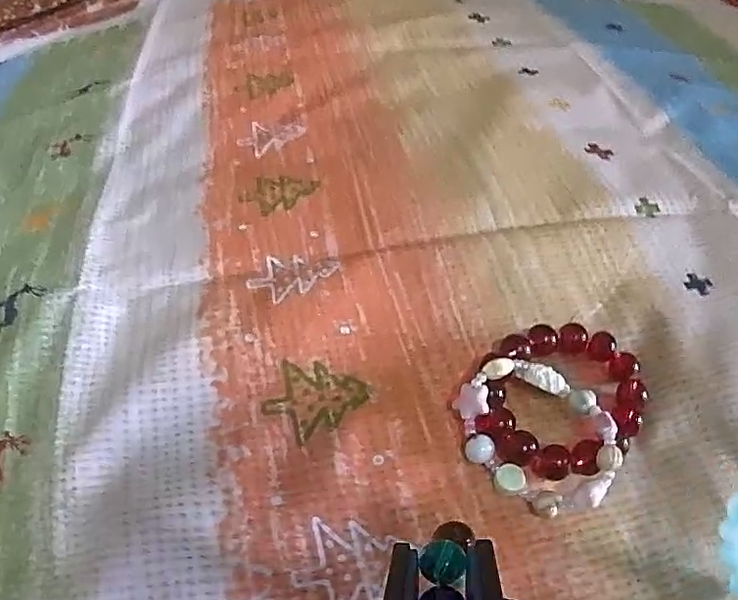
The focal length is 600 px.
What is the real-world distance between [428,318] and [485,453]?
71 mm

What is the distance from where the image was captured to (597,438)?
209 millimetres

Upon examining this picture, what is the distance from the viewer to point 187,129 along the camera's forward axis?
0.374m

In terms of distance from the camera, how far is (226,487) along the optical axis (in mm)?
201

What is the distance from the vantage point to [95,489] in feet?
0.653

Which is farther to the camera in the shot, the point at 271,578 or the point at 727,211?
the point at 727,211

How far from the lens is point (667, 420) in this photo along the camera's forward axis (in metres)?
0.217

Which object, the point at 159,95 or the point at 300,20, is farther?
the point at 300,20

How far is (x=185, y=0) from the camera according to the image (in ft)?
1.842

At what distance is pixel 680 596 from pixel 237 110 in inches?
14.69

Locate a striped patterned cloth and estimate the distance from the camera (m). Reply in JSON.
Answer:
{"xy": [137, 261], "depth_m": 0.286}

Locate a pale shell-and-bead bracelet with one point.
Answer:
(553,477)

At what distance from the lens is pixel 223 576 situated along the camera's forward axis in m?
0.177

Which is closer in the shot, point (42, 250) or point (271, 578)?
point (271, 578)

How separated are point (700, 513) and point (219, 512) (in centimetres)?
17.6

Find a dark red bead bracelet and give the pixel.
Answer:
[568,398]

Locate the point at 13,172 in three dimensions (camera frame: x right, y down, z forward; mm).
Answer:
(-245, -98, 358)

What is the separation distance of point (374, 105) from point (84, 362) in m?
0.244

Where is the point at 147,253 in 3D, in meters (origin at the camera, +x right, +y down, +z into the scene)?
(-0.111, -0.026, 0.289)

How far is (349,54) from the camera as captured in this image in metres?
0.443
